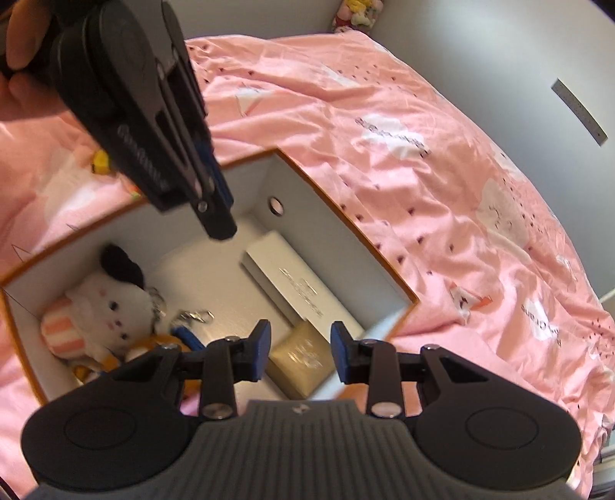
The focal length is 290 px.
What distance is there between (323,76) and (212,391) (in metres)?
0.730

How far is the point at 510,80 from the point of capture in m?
1.117

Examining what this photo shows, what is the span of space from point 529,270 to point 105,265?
79.1cm

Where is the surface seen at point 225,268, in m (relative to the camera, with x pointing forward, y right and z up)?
(0.328, -0.091, -0.012)

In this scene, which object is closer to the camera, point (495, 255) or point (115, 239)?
point (115, 239)

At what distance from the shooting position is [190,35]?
3.622 ft

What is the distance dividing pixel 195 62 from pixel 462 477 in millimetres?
716

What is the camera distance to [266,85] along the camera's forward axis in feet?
1.712

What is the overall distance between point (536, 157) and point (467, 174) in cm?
131.2

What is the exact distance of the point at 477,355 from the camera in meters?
0.290

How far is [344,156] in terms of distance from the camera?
1.604ft

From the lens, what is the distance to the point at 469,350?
11.72 inches

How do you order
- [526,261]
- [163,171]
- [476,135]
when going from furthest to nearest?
[476,135] > [526,261] > [163,171]

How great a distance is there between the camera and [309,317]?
0.304 metres

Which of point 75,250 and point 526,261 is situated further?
point 526,261

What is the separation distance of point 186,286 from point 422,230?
0.360 meters

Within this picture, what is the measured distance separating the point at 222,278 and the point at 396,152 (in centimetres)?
40.0

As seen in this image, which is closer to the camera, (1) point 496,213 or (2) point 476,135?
(1) point 496,213

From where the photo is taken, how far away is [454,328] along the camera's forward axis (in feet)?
1.125

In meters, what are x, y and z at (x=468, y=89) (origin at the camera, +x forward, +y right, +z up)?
(1.347, 1.028, 1.050)

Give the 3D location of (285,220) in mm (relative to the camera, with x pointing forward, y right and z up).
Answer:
(339, -22, 45)

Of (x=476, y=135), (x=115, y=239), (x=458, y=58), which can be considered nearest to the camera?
(x=115, y=239)

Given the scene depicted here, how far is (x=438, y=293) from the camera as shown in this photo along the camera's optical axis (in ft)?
1.230
